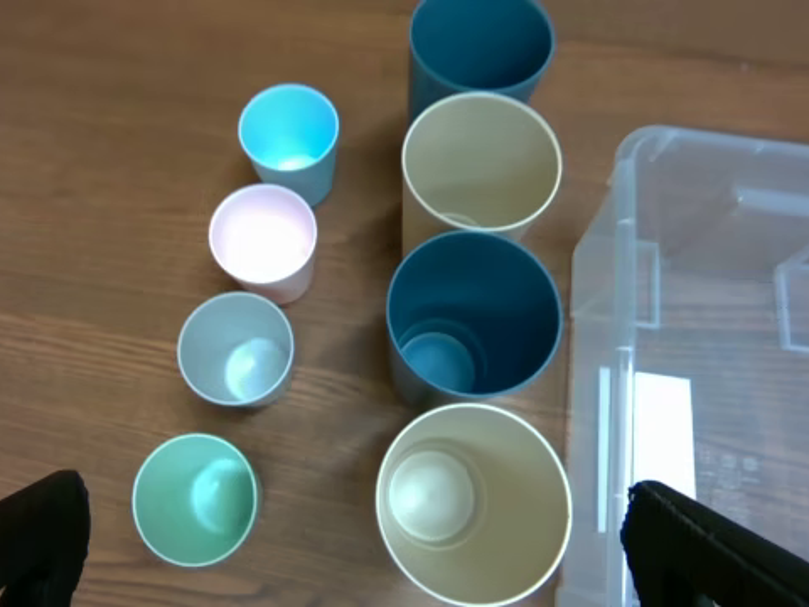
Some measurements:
Input: Where does the mint cup located at <196, 481> sit laterally compared with the fingertips?
Output: 0.123 meters left.
Input: Do you need to move left to be aligned with the big blue cup located at <472, 302>? Write 1 for yes and 0 for no.
Output: 0
Input: Tell me how much farther the gripper must advance to line up with the mint cup located at <196, 481>.
Output: 0.238 meters.
Input: In gripper-forward terms, how far away is the big blue cup located at <472, 302> from the tips?
Output: 0.268 meters.
